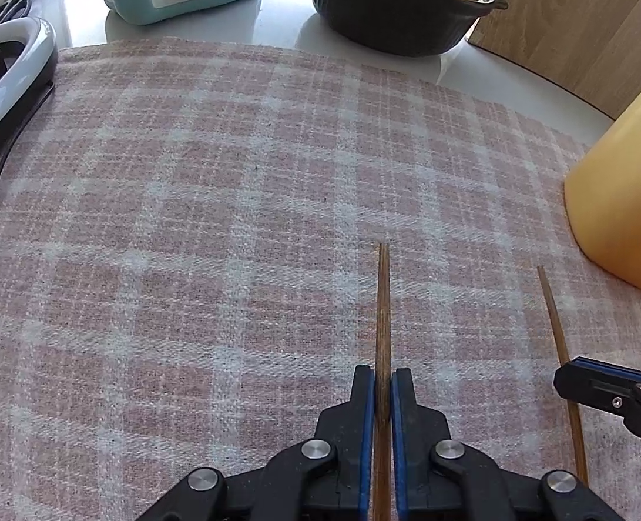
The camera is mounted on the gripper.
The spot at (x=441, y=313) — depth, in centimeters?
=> I'd estimate 16.6 cm.
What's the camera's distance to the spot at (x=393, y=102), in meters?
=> Its depth is about 0.235 m.
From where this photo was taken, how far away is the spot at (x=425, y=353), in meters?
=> About 0.156 m.
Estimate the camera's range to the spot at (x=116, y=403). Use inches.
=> Maybe 4.7 in.
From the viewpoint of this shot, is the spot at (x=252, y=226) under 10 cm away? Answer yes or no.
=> no
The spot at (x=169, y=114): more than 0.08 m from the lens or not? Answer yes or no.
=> yes
